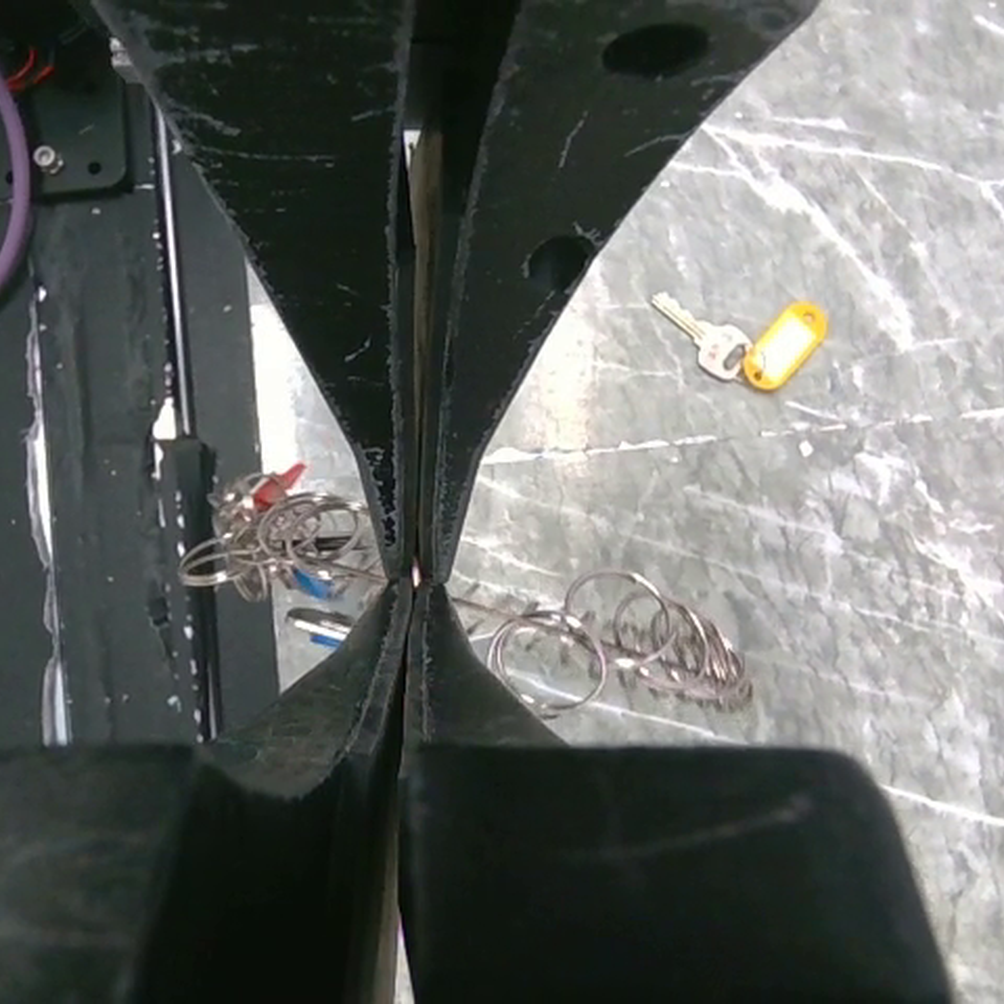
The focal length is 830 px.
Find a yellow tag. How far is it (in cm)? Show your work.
Pixel: (783, 350)
Edge pixels: (752, 383), (818, 307)
Span in the image = √((818 - 752)² + (383 - 307)²) = 101 px
Physical span ≈ 4.9 cm
Depth = focal length × physical span / span in the image = 830 × 4.9 / 101 = 40.3 cm
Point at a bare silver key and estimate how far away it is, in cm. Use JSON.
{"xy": [722, 344], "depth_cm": 38.6}
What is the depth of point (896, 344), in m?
0.386
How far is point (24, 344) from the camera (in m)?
0.388
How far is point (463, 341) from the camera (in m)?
0.102
